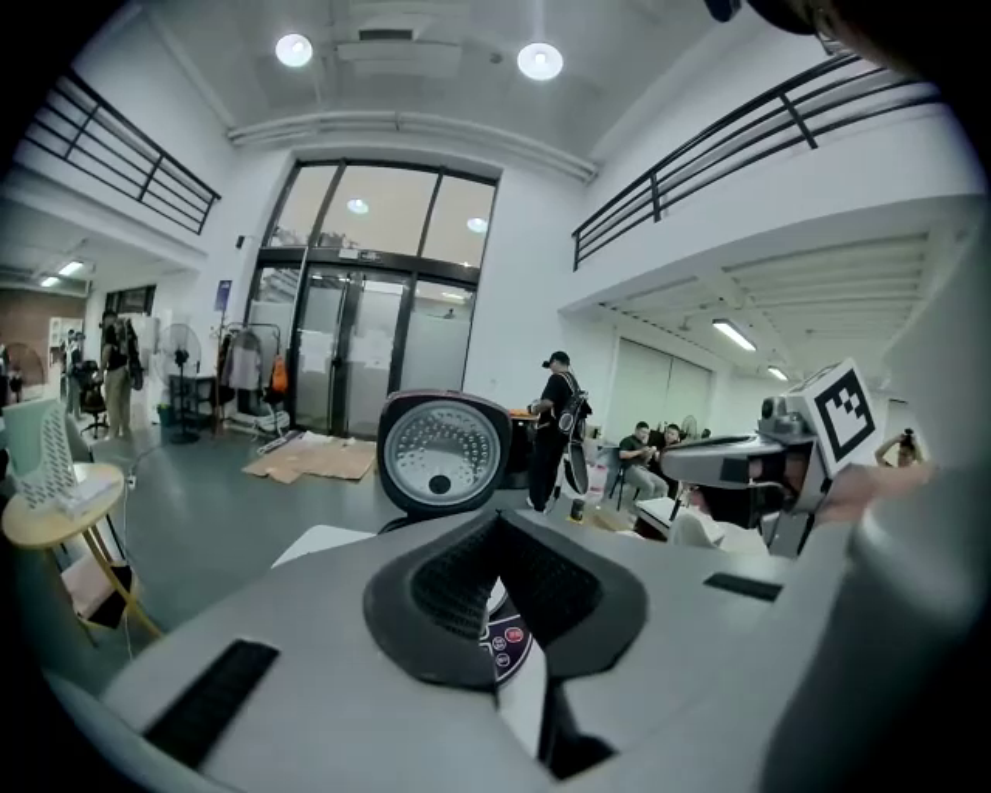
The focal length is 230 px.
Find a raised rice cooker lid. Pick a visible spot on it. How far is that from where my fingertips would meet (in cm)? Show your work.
Where the fingertips would meet: pixel (512, 503), depth ≈ 11.0 cm
Raised rice cooker lid: pixel (443, 451), depth ≈ 45.8 cm
Forward = object depth − fingertip depth = 45.8 − 11.0 = 34.8 cm
Right of the fingertips ≈ -11.5 cm
Down from the fingertips ≈ 5.9 cm
Straight-line distance = √(forward² + right² + down²) = √(34.8² + (-11.5)² + 5.9²) = 37.1 cm
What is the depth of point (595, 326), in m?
3.414
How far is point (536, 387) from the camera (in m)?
3.311
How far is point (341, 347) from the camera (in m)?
2.864
